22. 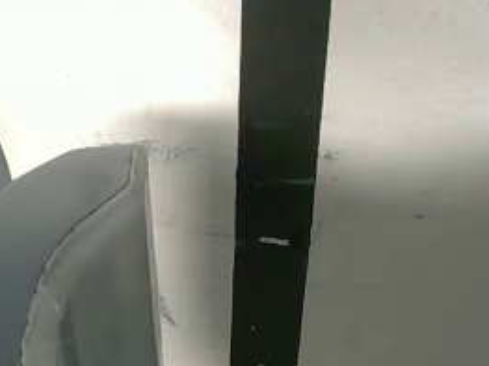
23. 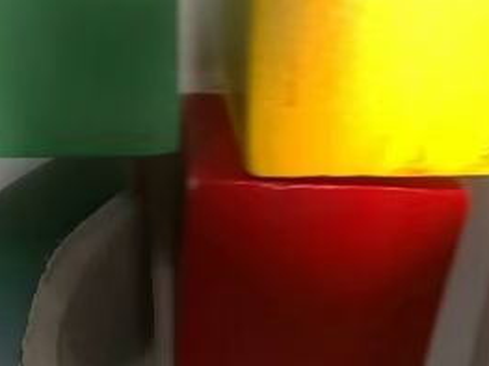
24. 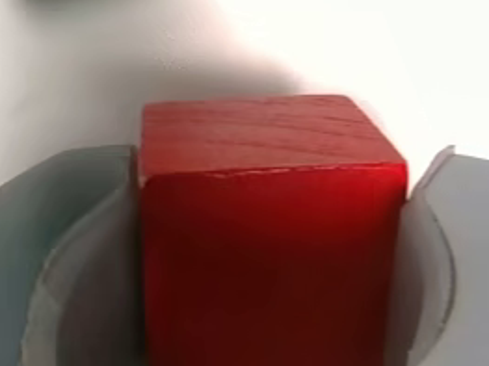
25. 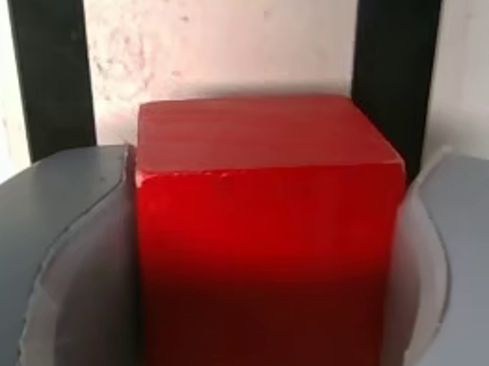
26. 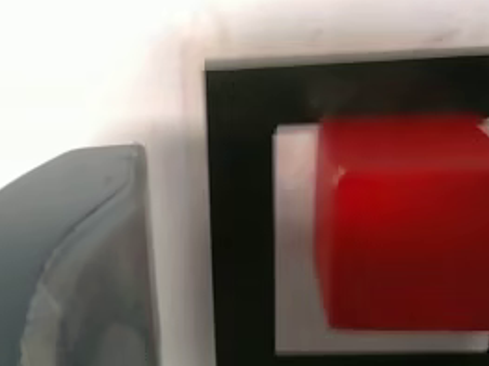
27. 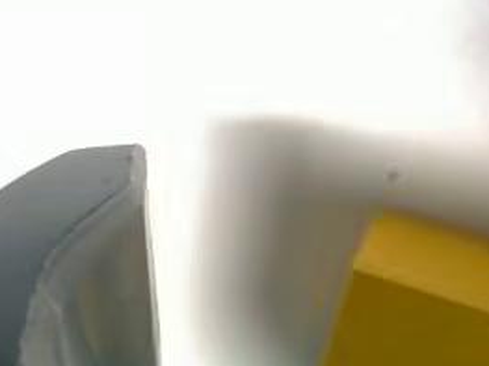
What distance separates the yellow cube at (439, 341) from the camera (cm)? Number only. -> 16
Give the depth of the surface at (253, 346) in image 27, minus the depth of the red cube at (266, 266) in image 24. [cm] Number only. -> 11
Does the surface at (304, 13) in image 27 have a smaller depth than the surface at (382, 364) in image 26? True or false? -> True
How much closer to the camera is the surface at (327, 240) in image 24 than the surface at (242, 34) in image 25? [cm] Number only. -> 6
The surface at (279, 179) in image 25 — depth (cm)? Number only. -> 11
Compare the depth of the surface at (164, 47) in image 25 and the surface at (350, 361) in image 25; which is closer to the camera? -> surface at (350, 361) in image 25
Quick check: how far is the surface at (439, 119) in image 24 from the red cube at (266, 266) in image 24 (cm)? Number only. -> 10
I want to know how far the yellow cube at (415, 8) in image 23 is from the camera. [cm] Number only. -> 10
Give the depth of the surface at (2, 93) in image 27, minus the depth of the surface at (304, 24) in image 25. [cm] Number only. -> 5
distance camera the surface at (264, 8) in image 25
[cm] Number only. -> 17
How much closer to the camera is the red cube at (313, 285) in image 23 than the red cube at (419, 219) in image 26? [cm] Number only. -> 5
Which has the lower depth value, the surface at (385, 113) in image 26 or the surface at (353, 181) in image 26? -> surface at (353, 181) in image 26
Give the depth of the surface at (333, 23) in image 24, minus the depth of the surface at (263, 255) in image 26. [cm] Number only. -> -3
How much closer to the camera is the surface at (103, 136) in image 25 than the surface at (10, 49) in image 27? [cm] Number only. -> 3
